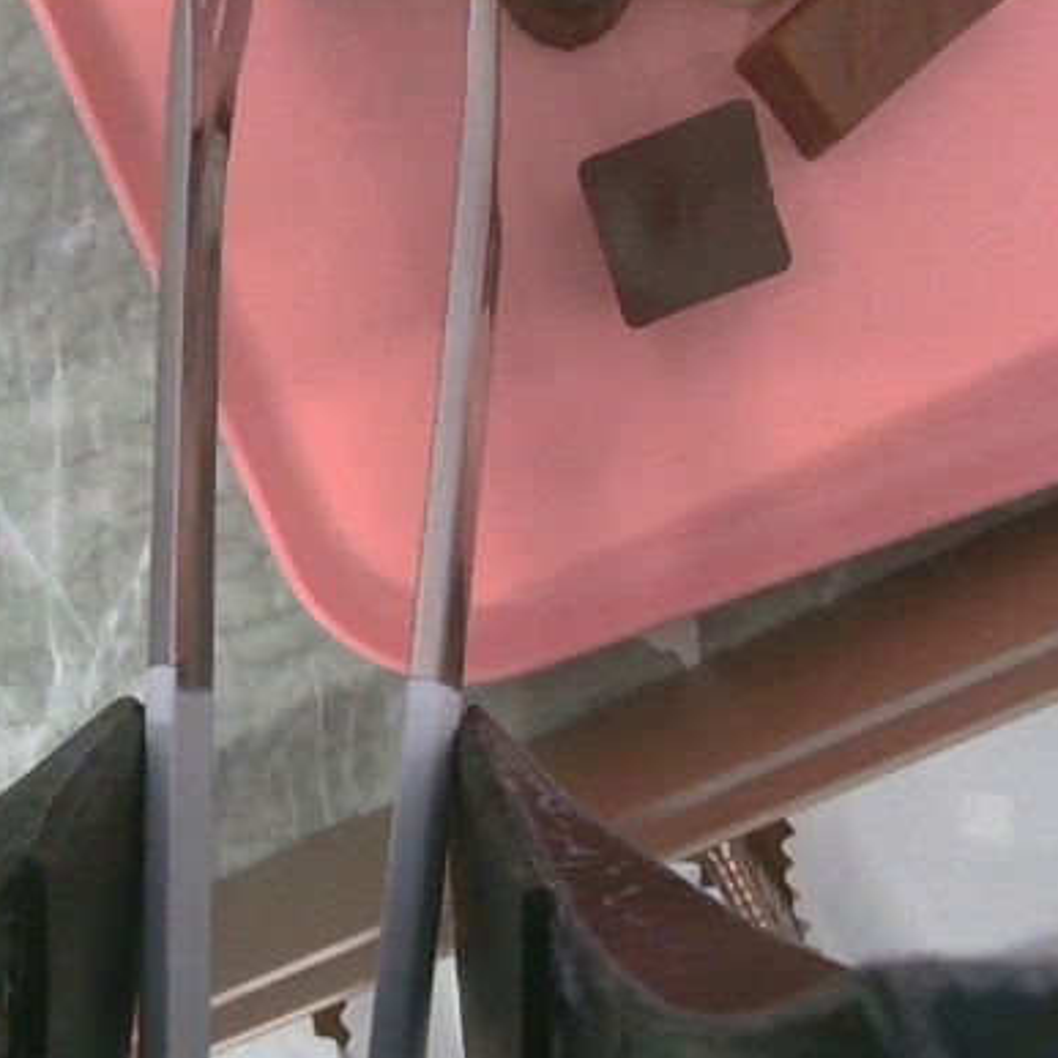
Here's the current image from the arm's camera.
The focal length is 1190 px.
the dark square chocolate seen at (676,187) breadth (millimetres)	26
